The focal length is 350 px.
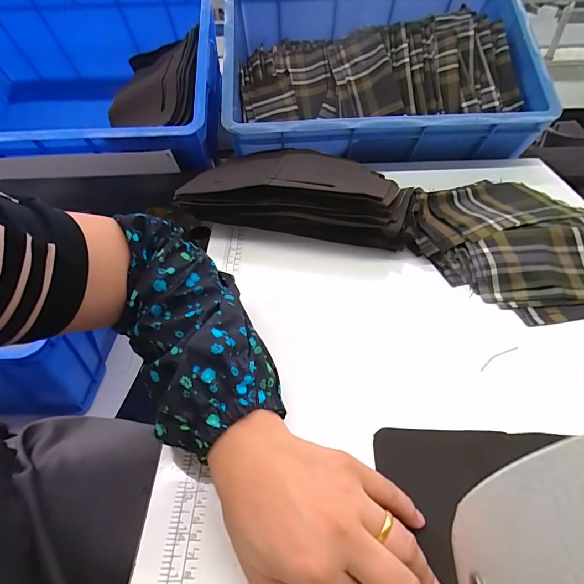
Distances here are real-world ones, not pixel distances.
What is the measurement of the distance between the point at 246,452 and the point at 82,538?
0.775 ft

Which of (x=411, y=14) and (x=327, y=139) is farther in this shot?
(x=411, y=14)

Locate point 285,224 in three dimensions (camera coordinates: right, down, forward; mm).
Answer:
(-9, -87, 449)

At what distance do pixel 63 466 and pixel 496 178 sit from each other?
69.2cm

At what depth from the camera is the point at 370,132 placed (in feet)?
1.89

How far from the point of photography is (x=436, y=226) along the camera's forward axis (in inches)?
17.34

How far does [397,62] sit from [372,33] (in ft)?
0.25

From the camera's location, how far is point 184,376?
23.7cm

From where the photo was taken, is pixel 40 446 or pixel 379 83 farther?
pixel 379 83

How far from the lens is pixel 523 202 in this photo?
475mm

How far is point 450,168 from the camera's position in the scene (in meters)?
0.60

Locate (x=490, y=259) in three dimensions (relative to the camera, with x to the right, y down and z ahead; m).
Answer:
(0.227, -0.038, 0.400)

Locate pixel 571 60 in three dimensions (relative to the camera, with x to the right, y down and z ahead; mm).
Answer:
(700, -579, 877)

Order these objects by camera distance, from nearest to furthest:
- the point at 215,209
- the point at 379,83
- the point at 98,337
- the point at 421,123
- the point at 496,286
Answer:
1. the point at 496,286
2. the point at 215,209
3. the point at 421,123
4. the point at 379,83
5. the point at 98,337

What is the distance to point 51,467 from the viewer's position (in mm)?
387

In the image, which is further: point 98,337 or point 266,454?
point 98,337

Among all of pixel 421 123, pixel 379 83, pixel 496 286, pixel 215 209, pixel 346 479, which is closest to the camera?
pixel 346 479

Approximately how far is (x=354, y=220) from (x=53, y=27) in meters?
0.72

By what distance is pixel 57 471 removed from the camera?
38.2cm

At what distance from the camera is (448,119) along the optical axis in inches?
21.81

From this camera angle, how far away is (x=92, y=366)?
26.92 inches

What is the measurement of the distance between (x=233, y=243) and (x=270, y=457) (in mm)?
298

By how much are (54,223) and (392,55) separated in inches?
25.07
